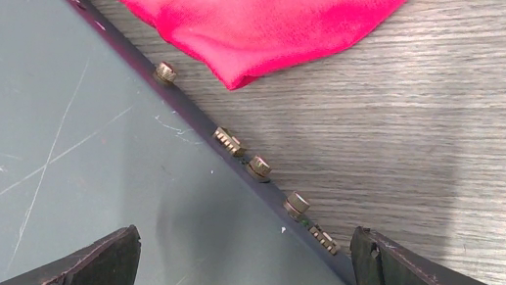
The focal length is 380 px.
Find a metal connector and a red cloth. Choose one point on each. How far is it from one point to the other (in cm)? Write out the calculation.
Metal connector: at (232, 144), depth: about 17.3 cm
Red cloth: at (253, 18), depth: about 17.3 cm
Difference across the image: about 5.8 cm
Depth difference = 17.3 - 17.3 = 0.0 cm
Distance = sqrt(difference across the image^2 + depth difference^2) = sqrt(5.8^2 + 0.0^2) = 5.8 cm
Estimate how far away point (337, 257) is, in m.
0.164
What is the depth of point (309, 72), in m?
0.183
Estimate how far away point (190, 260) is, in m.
0.169
